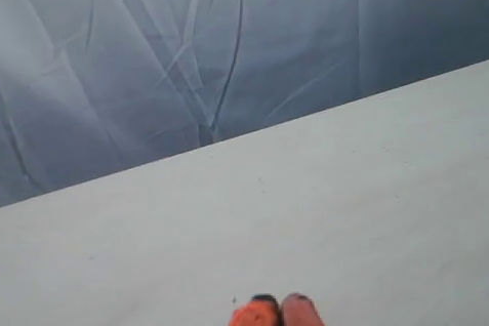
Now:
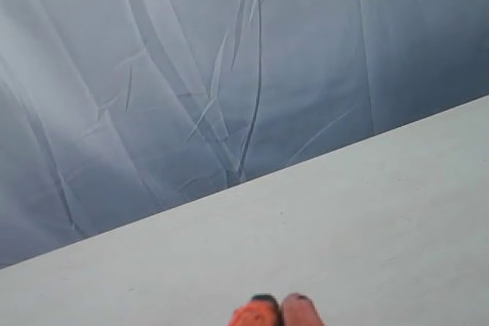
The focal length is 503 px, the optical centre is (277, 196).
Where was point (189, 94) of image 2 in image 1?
[160, 36]
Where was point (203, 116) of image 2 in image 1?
[175, 62]
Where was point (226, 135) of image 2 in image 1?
[199, 85]
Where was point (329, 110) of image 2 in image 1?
[314, 63]
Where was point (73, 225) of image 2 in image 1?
[26, 175]
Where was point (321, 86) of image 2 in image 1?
[307, 37]
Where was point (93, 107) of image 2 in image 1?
[49, 43]
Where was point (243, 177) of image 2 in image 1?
[217, 133]
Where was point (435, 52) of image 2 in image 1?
[432, 7]
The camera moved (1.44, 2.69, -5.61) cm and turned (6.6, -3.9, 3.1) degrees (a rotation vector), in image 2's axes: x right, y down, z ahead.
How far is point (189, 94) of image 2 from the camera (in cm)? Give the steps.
Same point in image 1: (160, 36)
Lens distortion: small
Corrected for the turn = (160, 36) rotated by (-6.6, 3.9, -3.1) degrees = (192, 105)
Shift in y = 105 − 94 = 11 px
Pixels from centre = 105 − 196 = -91 px
Depth = (focal length × move down − pixels from centre × move ahead) ÷ shift = (503 × 2.69 − (-91) × (-5.61)) ÷ 11 = (1353.07 − 510.51) ÷ 11 = 842.56 ÷ 11 = 76.6 cm
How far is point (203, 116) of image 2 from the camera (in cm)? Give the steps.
Same point in image 1: (175, 62)
Lens distortion: small
Corrected for the turn = (175, 62) rotated by (-6.6, 3.9, -3.1) degrees = (207, 128)
Shift in y = 128 − 116 = 12 px
Pixels from centre = 128 − 196 = -68 px
Depth = (focal length × move down − pixels from centre × move ahead) ÷ shift = (503 × 2.69 − (-68) × (-5.61)) ÷ 12 = (1353.07 − 381.48) ÷ 12 = 971.59 ÷ 12 = 81.0 cm
